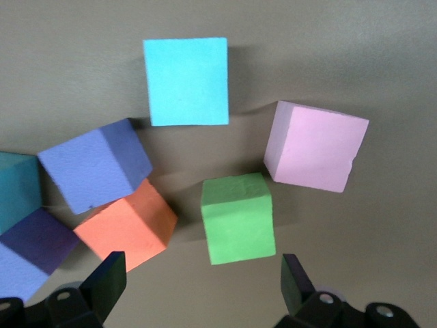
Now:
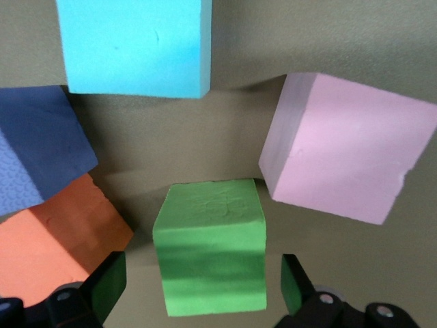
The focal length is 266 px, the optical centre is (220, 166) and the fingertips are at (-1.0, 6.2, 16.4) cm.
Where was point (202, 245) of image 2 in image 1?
[233, 213]
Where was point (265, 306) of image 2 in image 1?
[275, 252]
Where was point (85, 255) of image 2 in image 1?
[155, 228]
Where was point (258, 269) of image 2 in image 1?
[268, 226]
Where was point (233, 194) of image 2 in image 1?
[248, 182]
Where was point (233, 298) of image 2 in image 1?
[253, 248]
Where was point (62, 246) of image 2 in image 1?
[142, 221]
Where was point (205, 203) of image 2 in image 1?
[231, 189]
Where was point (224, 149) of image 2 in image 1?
[239, 153]
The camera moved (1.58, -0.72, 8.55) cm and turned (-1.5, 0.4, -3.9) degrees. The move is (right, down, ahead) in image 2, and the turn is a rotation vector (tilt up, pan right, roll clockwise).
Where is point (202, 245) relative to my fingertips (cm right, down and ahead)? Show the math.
Same point in image 1: (233, 213)
Lens distortion: small
Without the rotation = (233, 213) rotated by (1.5, -0.4, 3.9) degrees = (228, 207)
Shift in y = 207 - 245 = -38 px
Pixels from centre = 207 - 166 = 41 px
Depth = (focal length × move down - pixels from centre × move ahead) / shift = (266 × (-0.72) - 41 × 8.55) / (-38) = (-191.52 - 350.55) / (-38) = -542.07 / (-38) = 14.3 cm
Right of the camera = (x - centre x) × depth / focal length = (202 - 220) × 14.3 / 266 = -1.0 cm
Down from the camera = (y - centre y) × depth / focal length = (245 - 166) × 14.3 / 266 = 4.2 cm
Offset = (right, down, depth) - fingertips = (-1.0, 4.2, 14.3) - (-1.0, 6.2, 16.4) = (0.0, -2.0, -2.1) cm
Between the fingers? no
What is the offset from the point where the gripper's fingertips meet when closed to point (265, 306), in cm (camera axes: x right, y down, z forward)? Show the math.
Same point in image 1: (275, 252)
Lens distortion: small
Without the rotation = (275, 252) rotated by (1.5, -0.4, 3.9) degrees = (267, 248)
Shift in y = 248 - 306 = -58 px
Pixels from centre = 248 - 166 = 82 px
Depth = (focal length × move down - pixels from centre × move ahead) / shift = (266 × (-0.72) - 82 × 8.55) / (-58) = (-191.52 - 701.1) / (-58) = -892.62 / (-58) = 15.4 cm
Right of the camera = (x - centre x) × depth / focal length = (265 - 220) × 15.4 / 266 = 2.6 cm
Down from the camera = (y - centre y) × depth / focal length = (306 - 166) × 15.4 / 266 = 8.1 cm
Offset = (right, down, depth) - fingertips = (2.6, 8.1, 15.4) - (-1.0, 6.2, 16.4) = (3.6, 1.9, -1.0) cm
Between the fingers? no
